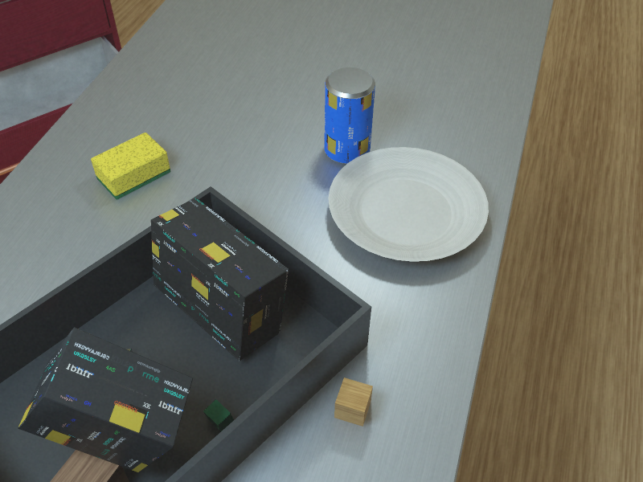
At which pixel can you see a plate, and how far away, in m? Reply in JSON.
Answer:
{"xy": [408, 204], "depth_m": 0.941}

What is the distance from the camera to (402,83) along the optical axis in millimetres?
1124

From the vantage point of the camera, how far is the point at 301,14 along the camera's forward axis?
125.4 cm

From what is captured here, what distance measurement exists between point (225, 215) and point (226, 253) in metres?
0.124

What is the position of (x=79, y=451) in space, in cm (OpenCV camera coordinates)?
(-21.9, 19.1, 63.9)

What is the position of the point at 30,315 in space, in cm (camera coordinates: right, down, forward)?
(-30.5, 7.8, 73.9)

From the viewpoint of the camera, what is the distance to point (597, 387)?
4.821ft

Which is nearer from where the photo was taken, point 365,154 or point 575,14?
point 365,154

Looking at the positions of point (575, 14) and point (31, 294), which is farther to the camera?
point (575, 14)

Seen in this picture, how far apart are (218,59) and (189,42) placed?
0.074 m

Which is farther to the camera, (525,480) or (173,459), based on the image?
(525,480)

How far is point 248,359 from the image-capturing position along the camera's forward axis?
0.782 m

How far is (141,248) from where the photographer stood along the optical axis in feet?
2.675

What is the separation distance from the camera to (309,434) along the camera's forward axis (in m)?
0.728

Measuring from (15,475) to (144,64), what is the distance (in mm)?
693

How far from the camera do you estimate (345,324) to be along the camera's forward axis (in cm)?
72.7

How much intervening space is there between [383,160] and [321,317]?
0.270 m

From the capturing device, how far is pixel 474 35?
1215mm
